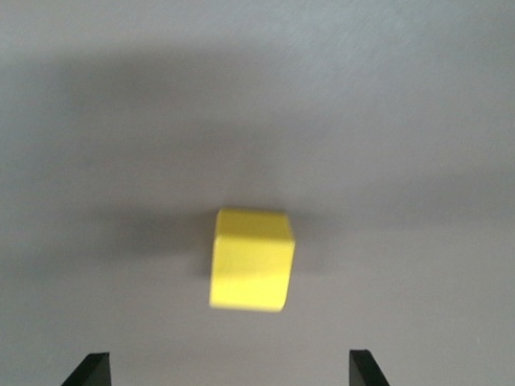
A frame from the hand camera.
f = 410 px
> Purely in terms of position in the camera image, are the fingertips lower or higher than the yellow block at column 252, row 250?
lower
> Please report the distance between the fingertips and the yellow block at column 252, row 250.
94mm
